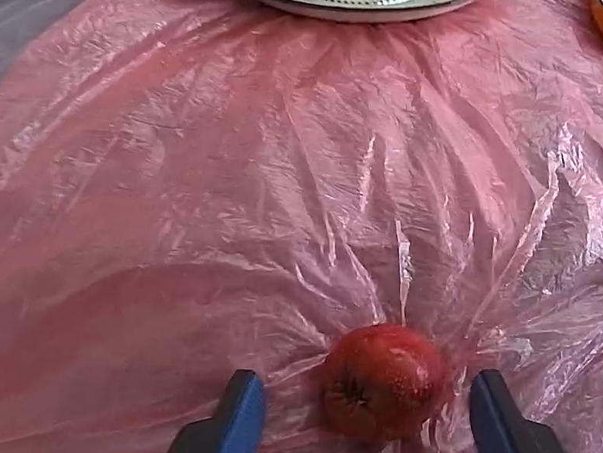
Prompt: The red fruit at (384, 376) width (cm)? Leave out the unit.
Response: 3.3

Prompt: The red fruit at (384, 376) — depth (cm)? Leave out the unit.
Response: 11.6

Prompt: Give the depth of the pink plastic sheet at (195, 185) relative to the camera. Use cm. Leave out the unit.
Response: 14.1

